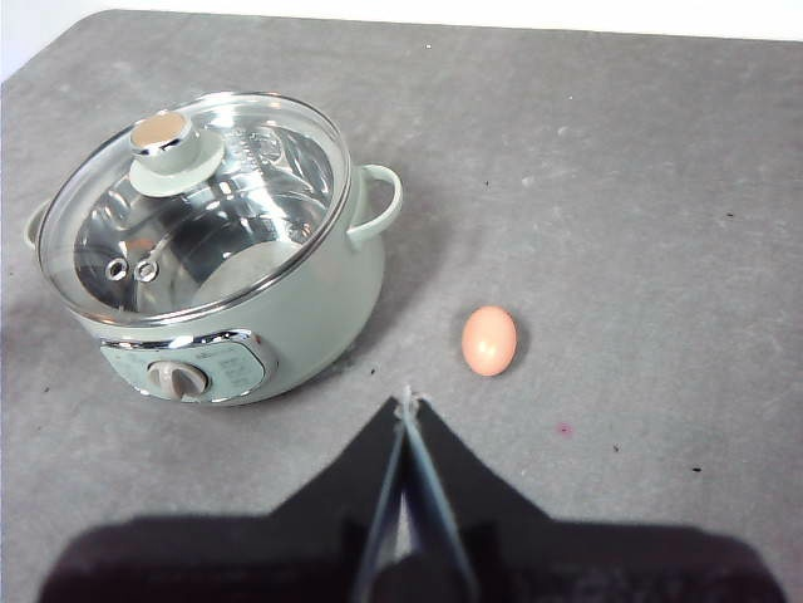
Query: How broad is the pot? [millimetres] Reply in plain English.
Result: Close to 236 millimetres.
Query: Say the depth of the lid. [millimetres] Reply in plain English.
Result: Maybe 513 millimetres.
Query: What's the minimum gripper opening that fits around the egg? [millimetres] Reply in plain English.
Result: Close to 41 millimetres.
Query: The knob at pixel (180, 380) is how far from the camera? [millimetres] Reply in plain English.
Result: Maybe 394 millimetres.
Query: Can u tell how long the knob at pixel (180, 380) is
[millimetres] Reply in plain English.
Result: Roughly 41 millimetres at its longest.
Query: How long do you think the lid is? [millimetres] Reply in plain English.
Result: Approximately 243 millimetres.
